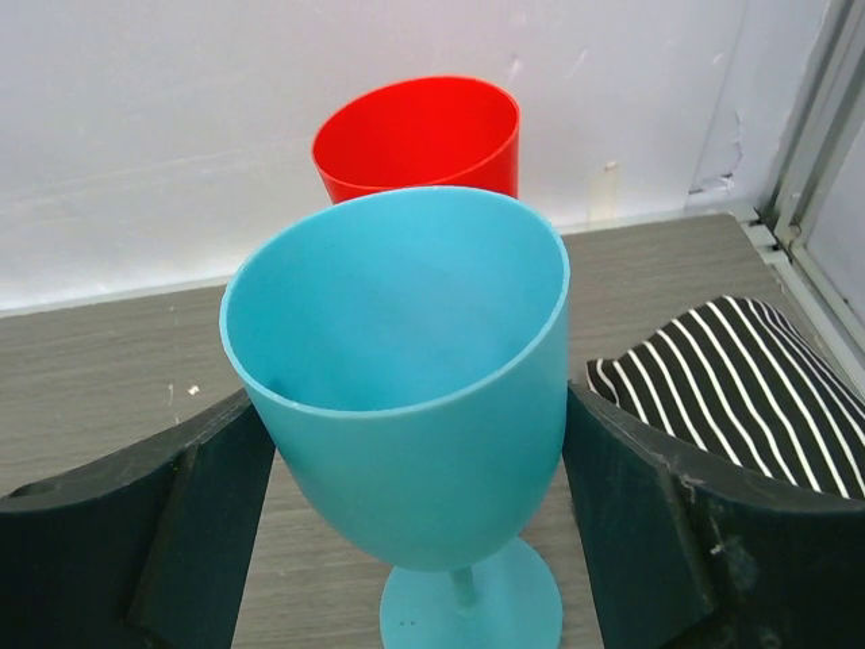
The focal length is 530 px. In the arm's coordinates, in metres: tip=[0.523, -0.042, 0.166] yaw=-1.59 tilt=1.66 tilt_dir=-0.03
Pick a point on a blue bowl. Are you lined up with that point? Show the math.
Blue bowl: at (395, 327)
Going straight down, the gripper lands at: (468, 582)
Offset right in the image ≈ -0.004 m
Offset up in the image ≈ 0.015 m
Image right, in the arm's axes = (cos(yaw), sin(yaw)) = (cos(-1.59), sin(-1.59)) = (-0.019, -1.000)
Image up, in the arm's axes = (-sin(yaw), cos(yaw)) = (1.000, -0.019)
Move = offset right × image right + offset up × image up = -0.004 × (-0.019, -1.000) + 0.015 × (1.000, -0.019) = (0.015, 0.004) m
Goal = tip + move = (0.523, -0.042) + (0.015, 0.004) = (0.538, -0.038) m
Distance to move = √(0.015² + 0.004²) = 0.016 m
Lined up (within 0.02 m)? 0.016 < 0.02, so yes
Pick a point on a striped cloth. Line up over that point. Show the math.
Striped cloth: at (727, 379)
Going straight down, the gripper lands at: (468, 582)
Offset right in the image ≈ 0.135 m
Offset up in the image ≈ 0.070 m
Image right, in the arm's axes = (cos(yaw), sin(yaw)) = (cos(-1.59), sin(-1.59)) = (-0.019, -1.000)
Image up, in the arm's axes = (-sin(yaw), cos(yaw)) = (1.000, -0.019)
Move = offset right × image right + offset up × image up = 0.135 × (-0.019, -1.000) + 0.070 × (1.000, -0.019) = (0.067, -0.136) m
Goal = tip + move = (0.523, -0.042) + (0.067, -0.136) = (0.590, -0.178) m
Distance to move = √(0.067² + (-0.136)²) = 0.152 m
Lined up already (within 0.02 m)? 0.152 ≥ 0.02, so no
